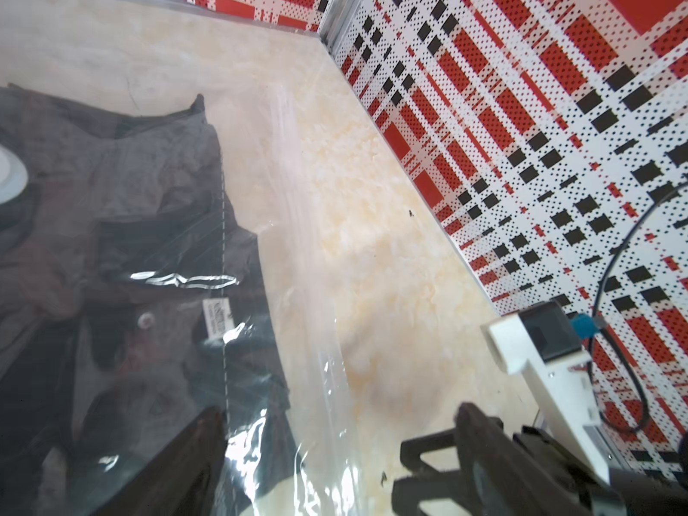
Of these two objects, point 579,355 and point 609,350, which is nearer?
point 579,355

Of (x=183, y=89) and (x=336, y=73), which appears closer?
(x=183, y=89)

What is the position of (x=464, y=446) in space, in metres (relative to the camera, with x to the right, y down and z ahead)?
(0.037, 0.054, 0.091)

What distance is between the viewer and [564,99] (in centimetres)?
40.1

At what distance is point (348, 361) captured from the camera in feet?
0.995

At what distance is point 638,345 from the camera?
1.422ft

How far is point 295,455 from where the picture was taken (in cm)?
24.1

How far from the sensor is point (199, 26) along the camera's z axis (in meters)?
0.401

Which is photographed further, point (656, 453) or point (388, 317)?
point (656, 453)

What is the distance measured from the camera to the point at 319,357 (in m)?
0.289

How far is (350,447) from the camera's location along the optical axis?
10.55 inches

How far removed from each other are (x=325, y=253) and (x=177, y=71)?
276 mm

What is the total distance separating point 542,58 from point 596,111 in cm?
9.7

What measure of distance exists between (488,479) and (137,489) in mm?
84

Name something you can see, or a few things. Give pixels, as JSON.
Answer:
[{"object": "shirt", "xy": [123, 250]}]

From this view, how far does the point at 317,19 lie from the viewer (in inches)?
22.36

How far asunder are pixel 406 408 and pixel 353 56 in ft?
2.031

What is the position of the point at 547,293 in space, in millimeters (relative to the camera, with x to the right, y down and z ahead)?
(341, 56, 495)
